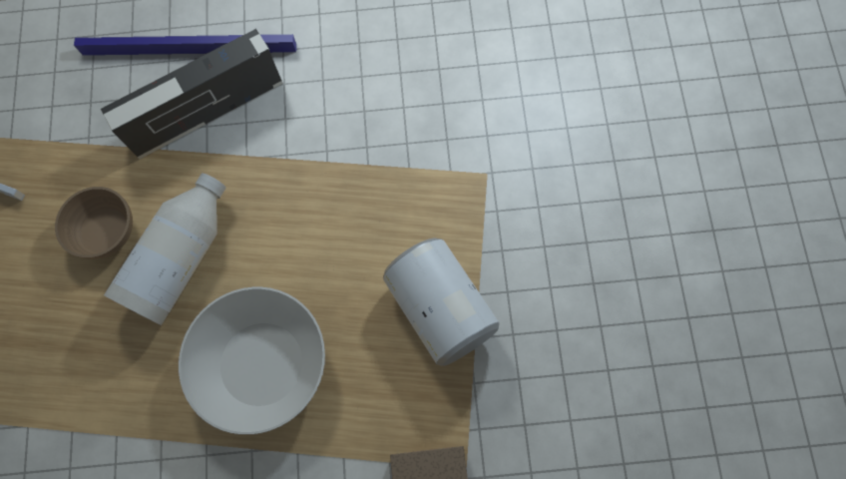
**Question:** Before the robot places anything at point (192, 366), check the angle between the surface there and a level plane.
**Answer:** 59 deg.

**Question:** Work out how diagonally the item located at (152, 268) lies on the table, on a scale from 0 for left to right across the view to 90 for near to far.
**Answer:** 63 deg.

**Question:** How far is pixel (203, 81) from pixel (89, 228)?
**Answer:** 20.7 cm.

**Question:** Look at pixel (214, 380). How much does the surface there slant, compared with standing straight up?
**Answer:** 50 deg.

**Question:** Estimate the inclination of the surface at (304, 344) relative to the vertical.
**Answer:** 50 deg.

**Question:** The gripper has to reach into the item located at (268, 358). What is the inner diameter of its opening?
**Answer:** 14.0 cm.

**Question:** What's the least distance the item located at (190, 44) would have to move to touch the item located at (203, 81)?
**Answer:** 1.6 cm.

